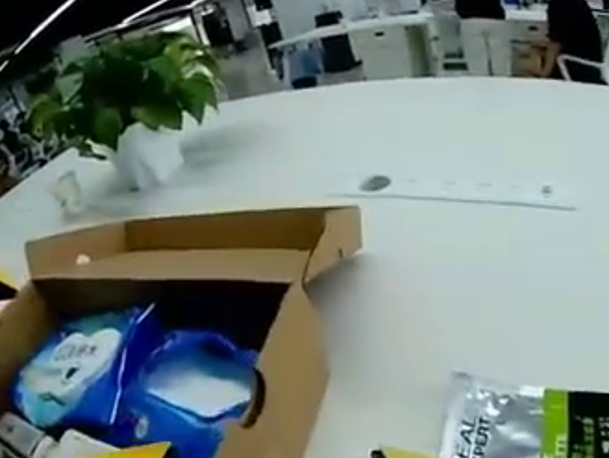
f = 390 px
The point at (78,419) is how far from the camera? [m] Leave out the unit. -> 0.202
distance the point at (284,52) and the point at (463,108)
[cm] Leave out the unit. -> 381.0
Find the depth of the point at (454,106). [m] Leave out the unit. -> 0.686
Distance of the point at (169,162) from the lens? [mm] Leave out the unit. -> 724
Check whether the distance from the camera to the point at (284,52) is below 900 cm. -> yes
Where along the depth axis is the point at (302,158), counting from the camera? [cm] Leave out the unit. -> 62.1
